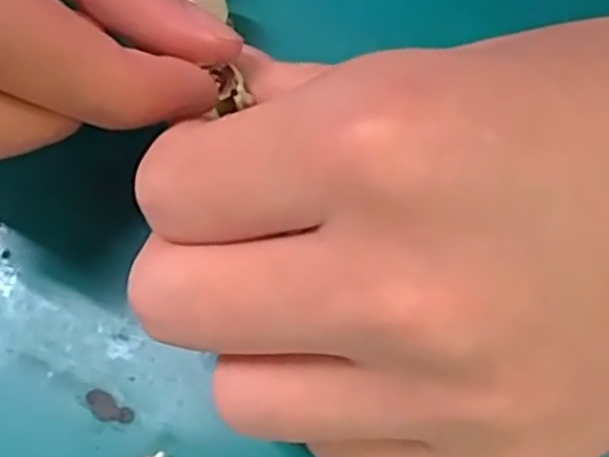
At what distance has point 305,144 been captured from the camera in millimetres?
103

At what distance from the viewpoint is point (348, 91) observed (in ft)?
0.333

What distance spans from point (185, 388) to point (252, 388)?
0.041 meters

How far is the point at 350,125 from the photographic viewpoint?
0.098 meters

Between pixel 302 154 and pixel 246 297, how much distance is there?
0.085ft

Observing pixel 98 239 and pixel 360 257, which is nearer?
pixel 360 257

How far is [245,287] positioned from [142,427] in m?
0.066

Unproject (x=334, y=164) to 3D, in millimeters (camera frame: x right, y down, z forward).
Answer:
(4, -9, 100)

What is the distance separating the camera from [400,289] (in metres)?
0.097

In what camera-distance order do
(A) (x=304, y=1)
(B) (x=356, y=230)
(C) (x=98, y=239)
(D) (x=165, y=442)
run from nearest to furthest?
(B) (x=356, y=230) → (D) (x=165, y=442) → (C) (x=98, y=239) → (A) (x=304, y=1)

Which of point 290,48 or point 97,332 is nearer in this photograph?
point 97,332

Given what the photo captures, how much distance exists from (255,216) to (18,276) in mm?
91

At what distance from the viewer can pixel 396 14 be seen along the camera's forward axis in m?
0.194

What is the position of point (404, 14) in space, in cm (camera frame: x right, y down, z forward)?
(2.8, -5.8, 19.3)

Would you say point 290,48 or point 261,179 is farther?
point 290,48

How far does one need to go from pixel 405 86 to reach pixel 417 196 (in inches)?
0.63

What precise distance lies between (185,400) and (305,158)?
3.25 inches

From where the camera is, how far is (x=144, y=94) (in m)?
0.141

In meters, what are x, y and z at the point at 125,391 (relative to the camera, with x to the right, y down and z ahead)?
(-0.041, 0.038, 0.165)

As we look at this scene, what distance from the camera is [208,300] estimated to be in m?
0.119

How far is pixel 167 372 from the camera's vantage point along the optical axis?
166 mm

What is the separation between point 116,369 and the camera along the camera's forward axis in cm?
16.7

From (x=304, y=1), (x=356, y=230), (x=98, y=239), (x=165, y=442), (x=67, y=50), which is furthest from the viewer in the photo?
(x=304, y=1)
